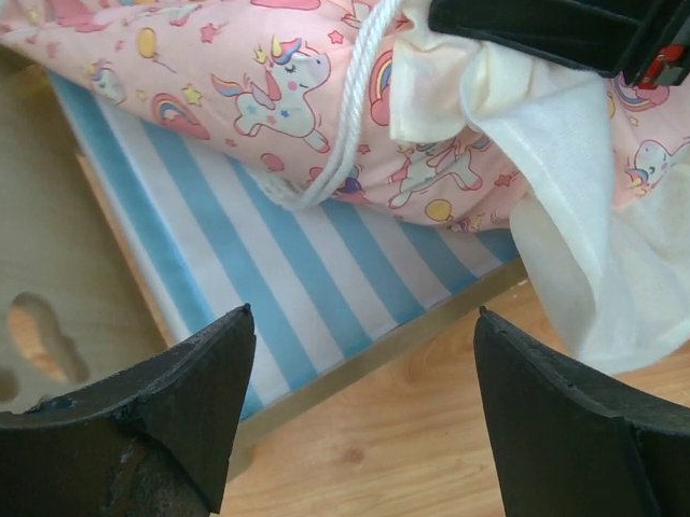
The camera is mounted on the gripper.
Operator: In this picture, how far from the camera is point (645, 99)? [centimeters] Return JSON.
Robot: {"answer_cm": 24.8}
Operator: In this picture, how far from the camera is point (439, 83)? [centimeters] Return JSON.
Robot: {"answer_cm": 20.1}
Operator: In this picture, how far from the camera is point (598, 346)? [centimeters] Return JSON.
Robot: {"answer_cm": 21.2}
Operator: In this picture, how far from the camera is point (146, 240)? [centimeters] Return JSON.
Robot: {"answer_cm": 31.2}
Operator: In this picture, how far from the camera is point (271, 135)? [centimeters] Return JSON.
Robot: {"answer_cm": 25.2}
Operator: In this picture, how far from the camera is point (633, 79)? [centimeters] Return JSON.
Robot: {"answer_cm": 17.8}
